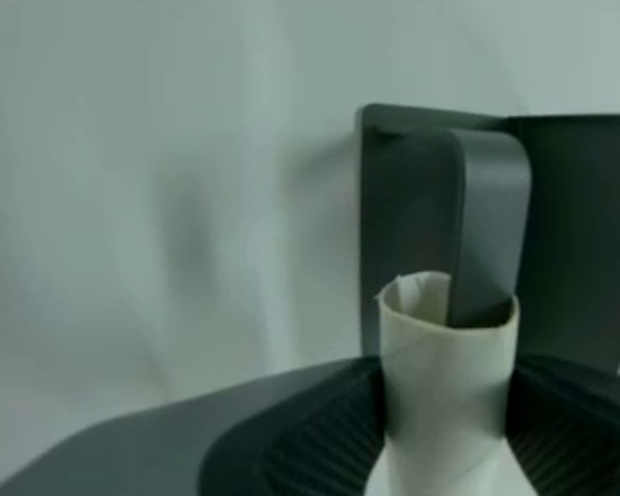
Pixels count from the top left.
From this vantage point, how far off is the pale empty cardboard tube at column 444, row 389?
approx. 75mm

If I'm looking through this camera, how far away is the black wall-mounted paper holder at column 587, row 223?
approx. 87mm

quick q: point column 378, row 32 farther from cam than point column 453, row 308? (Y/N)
Y

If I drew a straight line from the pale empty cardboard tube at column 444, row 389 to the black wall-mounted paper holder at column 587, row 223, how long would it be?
approx. 85mm

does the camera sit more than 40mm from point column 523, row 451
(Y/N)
Y

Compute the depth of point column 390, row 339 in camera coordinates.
approx. 84mm

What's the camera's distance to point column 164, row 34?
approx. 112mm

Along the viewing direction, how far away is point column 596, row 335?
approx. 89mm

